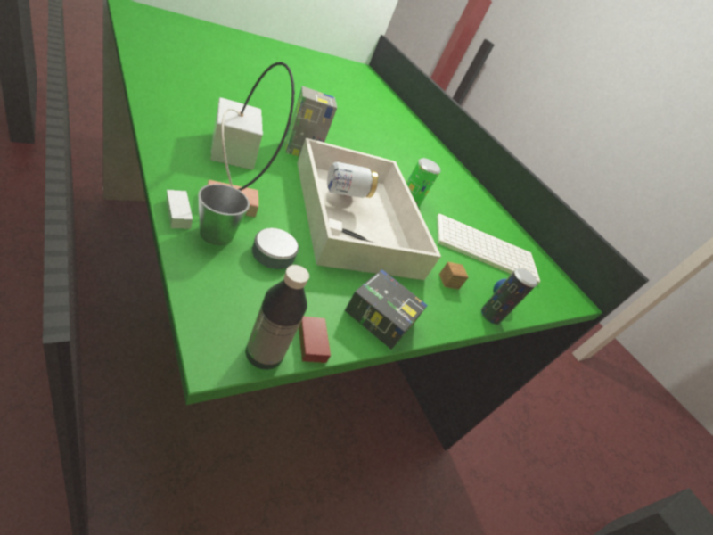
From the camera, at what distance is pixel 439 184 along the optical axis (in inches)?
53.35

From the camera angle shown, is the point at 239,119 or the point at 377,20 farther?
the point at 377,20

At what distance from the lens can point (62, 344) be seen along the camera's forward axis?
387 mm

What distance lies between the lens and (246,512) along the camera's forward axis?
127.8cm

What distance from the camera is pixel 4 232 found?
1.642 meters

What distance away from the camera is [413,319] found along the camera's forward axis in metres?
0.758

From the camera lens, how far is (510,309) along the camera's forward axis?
0.898 meters

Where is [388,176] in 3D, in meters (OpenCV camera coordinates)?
(0.089, -0.253, 1.176)

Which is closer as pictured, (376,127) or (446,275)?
(446,275)

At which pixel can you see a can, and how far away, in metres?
[422, 179], 1.114 metres

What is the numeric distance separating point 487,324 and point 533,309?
18.5 cm

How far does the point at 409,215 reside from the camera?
40.89 inches

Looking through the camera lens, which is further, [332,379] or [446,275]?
[332,379]

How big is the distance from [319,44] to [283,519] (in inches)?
72.65

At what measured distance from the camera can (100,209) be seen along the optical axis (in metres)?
1.911

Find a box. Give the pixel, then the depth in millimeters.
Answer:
(314,340), 683 millimeters

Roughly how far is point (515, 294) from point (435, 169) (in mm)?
413

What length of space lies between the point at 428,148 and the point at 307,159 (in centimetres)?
67.0

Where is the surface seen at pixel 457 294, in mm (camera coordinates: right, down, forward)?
(231, 62, 962)
